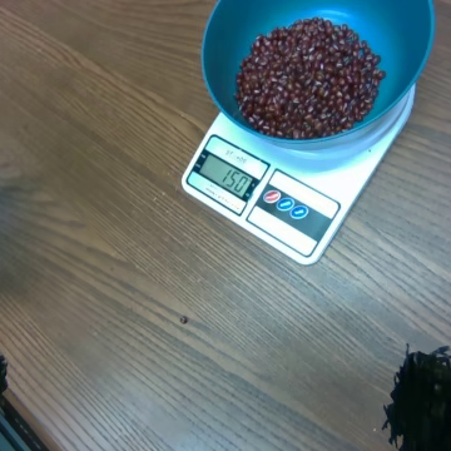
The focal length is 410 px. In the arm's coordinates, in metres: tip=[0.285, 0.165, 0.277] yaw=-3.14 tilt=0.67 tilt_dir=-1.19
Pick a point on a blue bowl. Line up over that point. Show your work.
Blue bowl: at (391, 23)
Spot straight below the gripper: (295, 320)
Error right in the image ≈ 0.088 m
Error up in the image ≈ 0.236 m
Image right, in the arm's axes = (cos(yaw), sin(yaw)) = (cos(-3.14), sin(-3.14)) = (-1.000, -0.002)
Image up, in the arm's axes = (-sin(yaw), cos(yaw)) = (0.002, -1.000)
Move = error right · image right + error up · image up = 0.088 · (-1.000, -0.002) + 0.236 · (0.002, -1.000) = (-0.088, -0.236) m
Goal = tip + move = (0.285, 0.165) + (-0.088, -0.236) = (0.197, -0.071) m
Distance to move = √((-0.088)² + (-0.236)²) = 0.252 m
Lined up before the move (within 0.02 m)? 0.252 ≥ 0.02, so no
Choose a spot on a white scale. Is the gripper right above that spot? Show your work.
White scale: at (283, 189)
Spot straight below the gripper: (295, 320)
Error right in the image ≈ -0.006 m
Error up in the image ≈ 0.117 m
Image right, in the arm's axes = (cos(yaw), sin(yaw)) = (cos(-3.14), sin(-3.14)) = (-1.000, -0.002)
Image up, in the arm's axes = (-sin(yaw), cos(yaw)) = (0.002, -1.000)
Move = error right · image right + error up · image up = -0.006 · (-1.000, -0.002) + 0.117 · (0.002, -1.000) = (0.006, -0.117) m
Goal = tip + move = (0.285, 0.165) + (0.006, -0.117) = (0.291, 0.048) m
Distance to move = √(0.006² + (-0.117)²) = 0.117 m
Lined up (within 0.02 m)? 0.117 ≥ 0.02, so no
